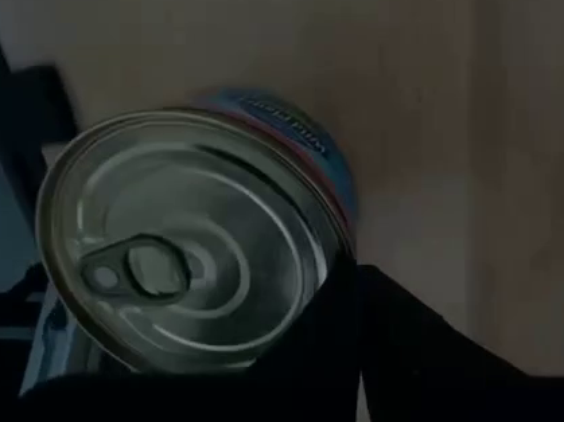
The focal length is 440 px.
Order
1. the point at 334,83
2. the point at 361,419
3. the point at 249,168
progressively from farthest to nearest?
the point at 361,419, the point at 334,83, the point at 249,168

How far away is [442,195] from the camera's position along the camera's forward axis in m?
0.13

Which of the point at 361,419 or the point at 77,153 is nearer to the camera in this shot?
the point at 77,153

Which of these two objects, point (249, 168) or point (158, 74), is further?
point (158, 74)

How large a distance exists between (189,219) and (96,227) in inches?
1.00

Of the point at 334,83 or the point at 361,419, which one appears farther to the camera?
the point at 361,419

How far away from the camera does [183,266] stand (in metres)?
0.11

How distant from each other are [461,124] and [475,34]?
0.02m

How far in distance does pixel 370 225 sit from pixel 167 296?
0.07 meters

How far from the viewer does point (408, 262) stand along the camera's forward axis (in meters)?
0.14

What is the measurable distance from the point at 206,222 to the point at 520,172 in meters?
0.09

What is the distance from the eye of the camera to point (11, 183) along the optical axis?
0.16 m

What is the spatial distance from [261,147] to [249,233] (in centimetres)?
2.1

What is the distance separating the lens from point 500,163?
119mm

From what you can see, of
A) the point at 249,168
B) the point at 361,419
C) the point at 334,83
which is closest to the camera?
the point at 249,168

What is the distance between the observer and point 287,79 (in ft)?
0.41

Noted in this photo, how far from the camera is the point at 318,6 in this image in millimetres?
113

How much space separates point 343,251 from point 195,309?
0.133 feet

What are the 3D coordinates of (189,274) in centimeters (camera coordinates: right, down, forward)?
(-2.2, 1.5, 10.9)

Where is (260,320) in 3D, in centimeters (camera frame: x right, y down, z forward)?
(-0.5, 2.7, 11.0)

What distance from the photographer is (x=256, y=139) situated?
0.10 metres

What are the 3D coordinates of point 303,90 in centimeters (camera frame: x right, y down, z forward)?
(0.6, -3.4, 12.4)

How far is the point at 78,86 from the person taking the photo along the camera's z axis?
0.14m
